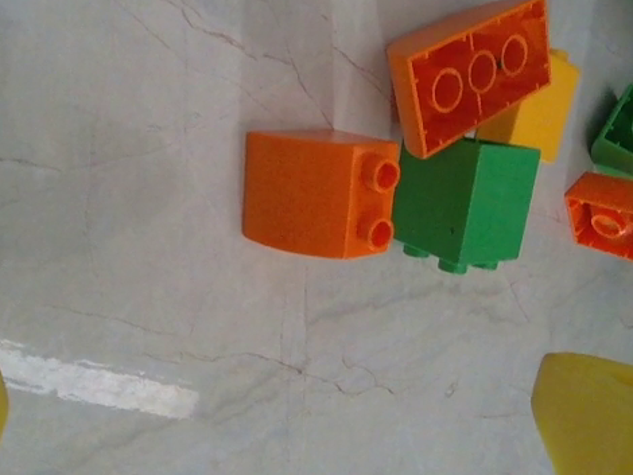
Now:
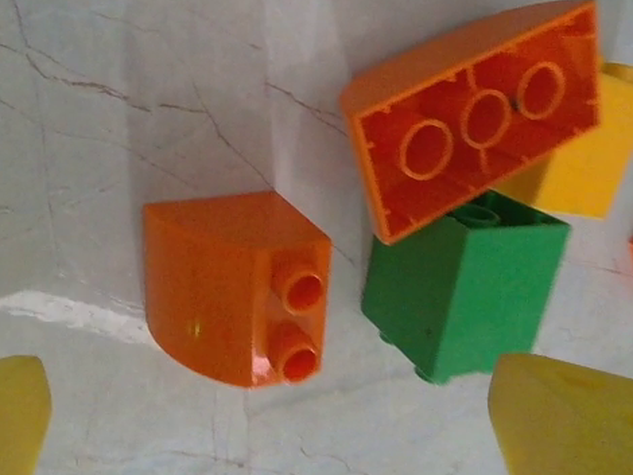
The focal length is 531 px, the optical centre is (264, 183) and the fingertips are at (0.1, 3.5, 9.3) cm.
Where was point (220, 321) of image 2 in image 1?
[322, 203]
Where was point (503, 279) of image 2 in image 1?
[502, 186]
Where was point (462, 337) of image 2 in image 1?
[478, 231]
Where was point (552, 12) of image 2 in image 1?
[519, 1]
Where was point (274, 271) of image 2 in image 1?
[365, 159]
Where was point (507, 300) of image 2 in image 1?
[505, 205]
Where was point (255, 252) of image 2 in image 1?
[351, 146]
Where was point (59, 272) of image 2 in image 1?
[186, 182]
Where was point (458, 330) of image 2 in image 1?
[475, 225]
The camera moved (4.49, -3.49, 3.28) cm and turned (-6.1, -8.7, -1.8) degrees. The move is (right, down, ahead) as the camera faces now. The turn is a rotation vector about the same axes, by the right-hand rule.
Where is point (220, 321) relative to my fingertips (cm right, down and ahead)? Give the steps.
Same point in image 1: (322, 203)
Lens distortion: small
Corrected for the turn = (322, 203) rotated by (6.1, 8.7, 1.8) degrees = (406, 149)
Parallax in x = 406 - 220 = 186 px
Pixels from centre = 406 - 264 = 142 px
Depth = (focal length * move right - pixels from centre * move ahead) / parallax = (531 * 4.49 - 142 * 3.28) / 186 = (2384.19 - 465.76) / 186 = 1918.43 / 186 = 10.3 cm
Right of the camera = (x - centre x) * depth / focal length = (220 - 264) * 10.3 / 531 = -0.9 cm
Down from the camera = (y - centre y) * depth / focal length = (321 - 183) * 10.3 / 531 = 2.7 cm
Offset = (right, down, depth) - fingertips = (-0.9, 2.7, 10.3) - (0.1, 3.5, 9.3) = (-1.0, -0.8, 1.0) cm
Between the fingers? maybe
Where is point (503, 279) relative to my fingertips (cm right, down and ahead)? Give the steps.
Same point in image 1: (502, 186)
Lens distortion: small
Corrected for the turn = (502, 186) rotated by (6.1, 8.7, 1.8) degrees = (609, 137)
Parallax in y = 137 - 279 = -142 px
Pixels from centre = 137 - 183 = -46 px
Depth = (focal length * move down - pixels from centre * move ahead) / parallax = (531 * (-3.49) - (-46) * 3.28) / (-142) = (-1853.19 - (-150.88)) / (-142) = -1702.31 / (-142) = 12.0 cm
Right of the camera = (x - centre x) * depth / focal length = (503 - 264) * 12.0 / 531 = 5.4 cm
Down from the camera = (y - centre y) * depth / focal length = (279 - 183) * 12.0 / 531 = 2.2 cm
Offset = (right, down, depth) - fingertips = (5.4, 2.2, 12.0) - (0.1, 3.5, 9.3) = (5.3, -1.3, 2.7) cm
Between the fingers? no
